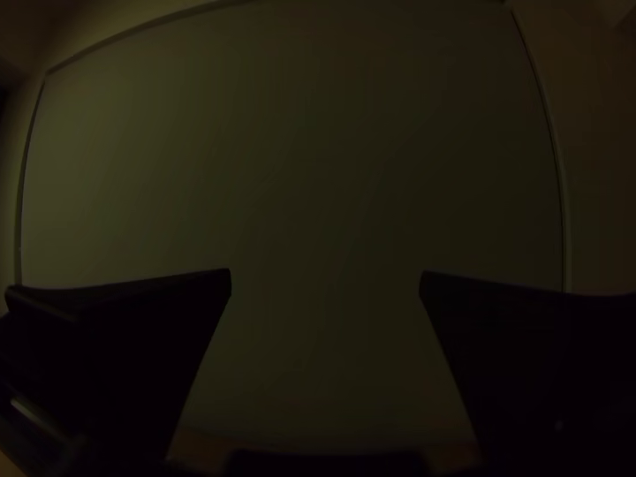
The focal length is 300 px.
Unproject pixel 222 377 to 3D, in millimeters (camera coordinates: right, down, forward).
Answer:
(-225, 334, 641)

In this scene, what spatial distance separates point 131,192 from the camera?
669 mm

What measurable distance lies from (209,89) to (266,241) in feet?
1.33

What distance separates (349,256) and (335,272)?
4.3cm

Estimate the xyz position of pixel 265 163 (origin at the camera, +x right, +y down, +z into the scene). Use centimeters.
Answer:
(-11.4, -16.0, 63.6)

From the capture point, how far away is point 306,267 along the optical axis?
0.62 meters

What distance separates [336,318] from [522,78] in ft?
2.47

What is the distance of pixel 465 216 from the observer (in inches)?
23.27

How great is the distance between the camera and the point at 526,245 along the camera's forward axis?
0.57 m

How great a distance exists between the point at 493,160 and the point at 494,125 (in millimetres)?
86

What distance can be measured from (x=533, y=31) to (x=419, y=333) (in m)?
0.86

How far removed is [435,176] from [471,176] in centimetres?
8.6

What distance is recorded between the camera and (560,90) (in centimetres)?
52.8

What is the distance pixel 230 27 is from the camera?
65.6cm

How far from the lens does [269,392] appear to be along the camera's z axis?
62.6cm

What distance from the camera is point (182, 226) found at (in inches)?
25.67

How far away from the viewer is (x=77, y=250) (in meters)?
0.69

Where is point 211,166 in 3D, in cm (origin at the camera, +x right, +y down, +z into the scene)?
(-24.3, -15.9, 64.8)
